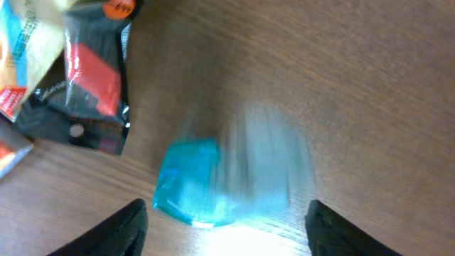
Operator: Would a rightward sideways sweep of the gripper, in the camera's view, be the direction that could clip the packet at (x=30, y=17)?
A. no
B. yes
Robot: A. no
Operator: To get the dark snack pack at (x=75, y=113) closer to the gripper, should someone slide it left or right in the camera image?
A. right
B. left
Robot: A. right
